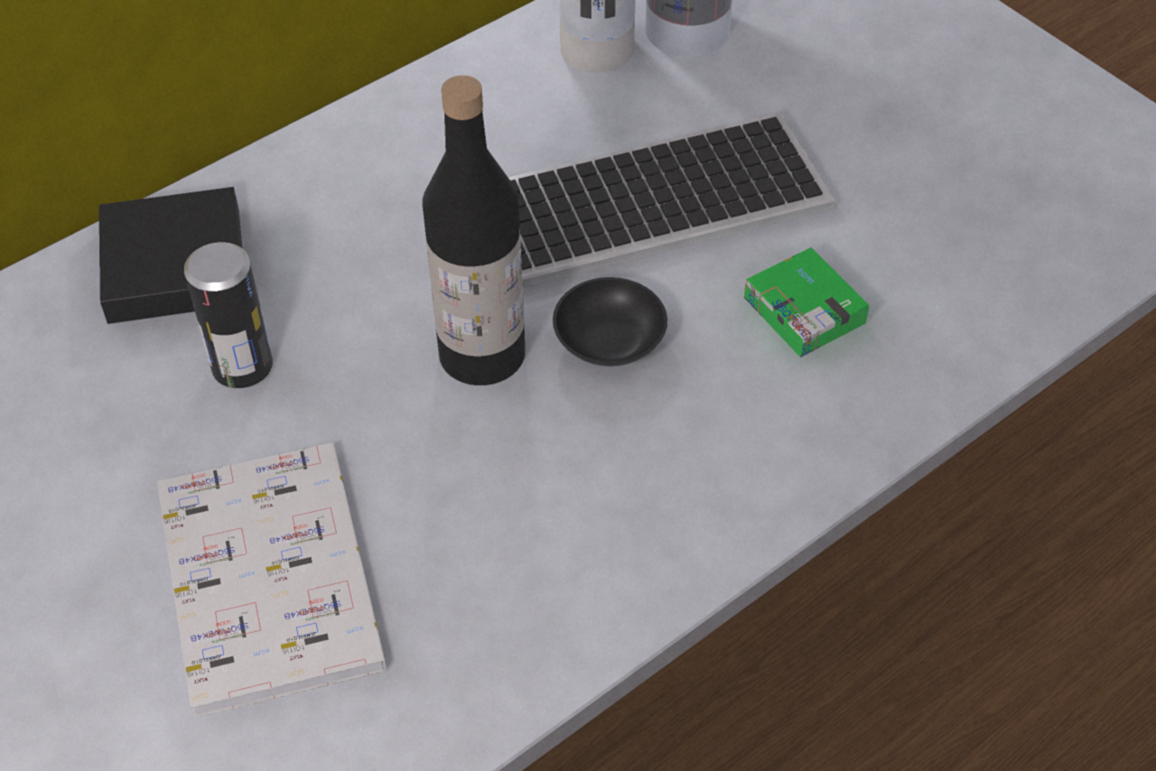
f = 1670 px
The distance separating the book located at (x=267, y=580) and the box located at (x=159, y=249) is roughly 0.37 metres.
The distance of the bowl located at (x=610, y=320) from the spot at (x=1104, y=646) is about 1.03 metres.
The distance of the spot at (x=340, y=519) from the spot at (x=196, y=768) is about 0.23 metres.
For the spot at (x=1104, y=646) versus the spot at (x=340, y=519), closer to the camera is the spot at (x=340, y=519).
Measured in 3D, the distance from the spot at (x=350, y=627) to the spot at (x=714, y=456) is 0.33 metres.
